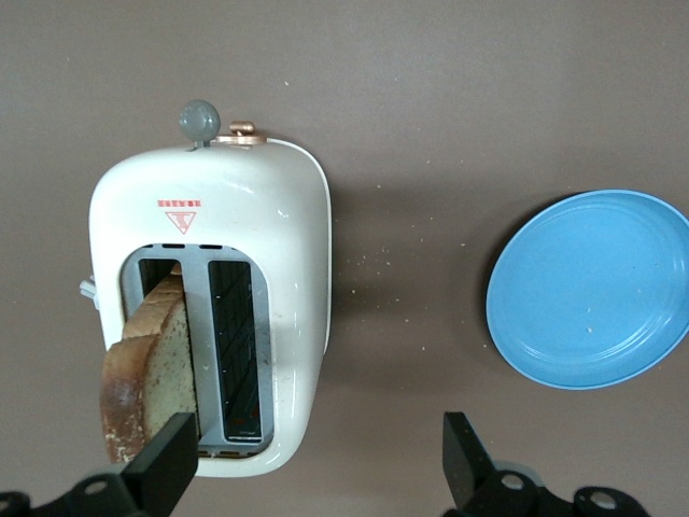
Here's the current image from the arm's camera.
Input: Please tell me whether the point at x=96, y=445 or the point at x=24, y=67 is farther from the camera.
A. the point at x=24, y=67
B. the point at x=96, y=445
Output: B. the point at x=96, y=445
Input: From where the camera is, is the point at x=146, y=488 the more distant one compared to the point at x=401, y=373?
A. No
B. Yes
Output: A. No
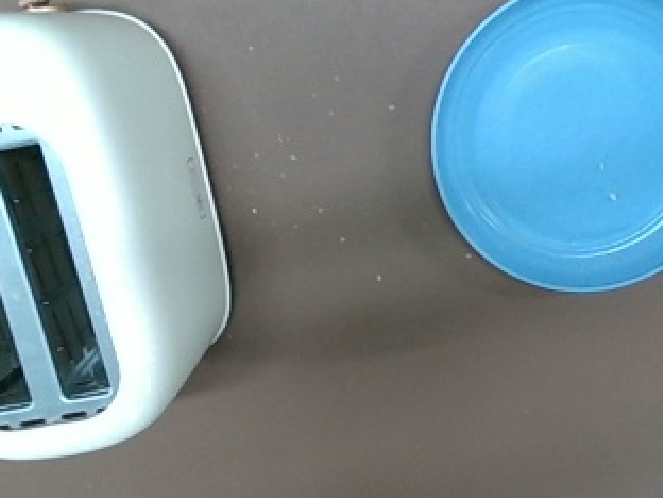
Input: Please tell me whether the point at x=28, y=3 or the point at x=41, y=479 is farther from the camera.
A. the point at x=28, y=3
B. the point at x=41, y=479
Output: B. the point at x=41, y=479
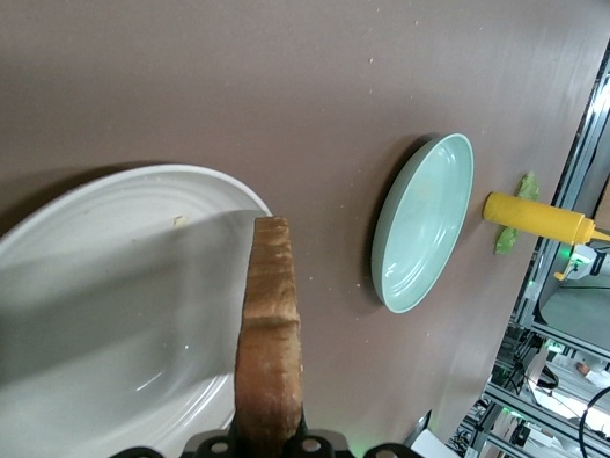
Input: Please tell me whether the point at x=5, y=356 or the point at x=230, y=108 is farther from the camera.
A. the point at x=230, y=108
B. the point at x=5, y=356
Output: A. the point at x=230, y=108
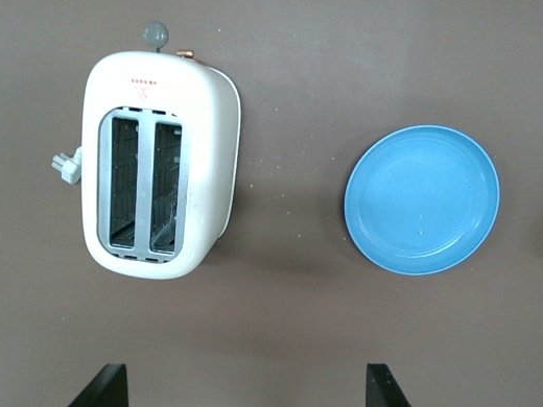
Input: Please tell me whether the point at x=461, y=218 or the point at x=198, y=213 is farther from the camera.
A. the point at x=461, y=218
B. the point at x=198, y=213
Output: A. the point at x=461, y=218
